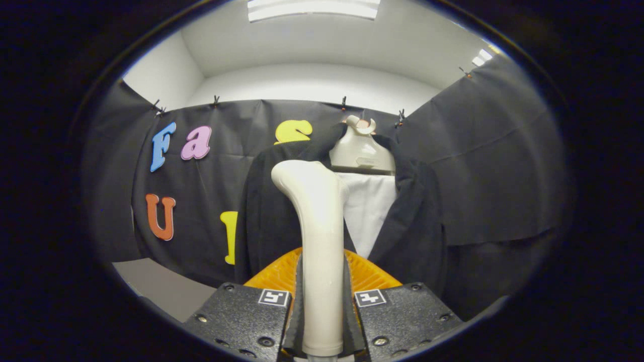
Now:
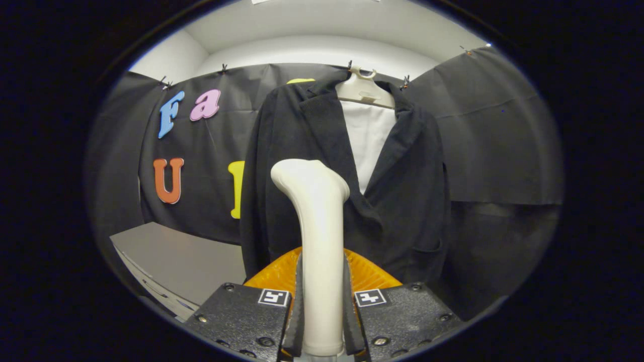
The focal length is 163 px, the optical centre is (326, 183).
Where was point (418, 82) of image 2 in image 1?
[414, 118]
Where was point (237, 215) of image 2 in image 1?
[232, 261]
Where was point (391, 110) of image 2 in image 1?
[391, 178]
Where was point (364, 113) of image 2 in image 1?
[361, 188]
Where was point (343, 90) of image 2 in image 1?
[338, 153]
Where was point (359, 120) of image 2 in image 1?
[356, 197]
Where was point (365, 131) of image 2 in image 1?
[362, 211]
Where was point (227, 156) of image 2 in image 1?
[218, 203]
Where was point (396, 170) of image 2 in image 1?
[393, 251]
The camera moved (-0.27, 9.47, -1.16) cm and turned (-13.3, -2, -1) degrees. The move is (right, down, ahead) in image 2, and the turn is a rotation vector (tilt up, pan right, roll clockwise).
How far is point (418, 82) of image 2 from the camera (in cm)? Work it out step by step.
In image 1: (414, 118)
Lens distortion: too large to triangulate
Depth: about 61.7 cm
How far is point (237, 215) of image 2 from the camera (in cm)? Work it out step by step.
In image 1: (232, 261)
Lens distortion: too large to triangulate
Depth: about 67.0 cm
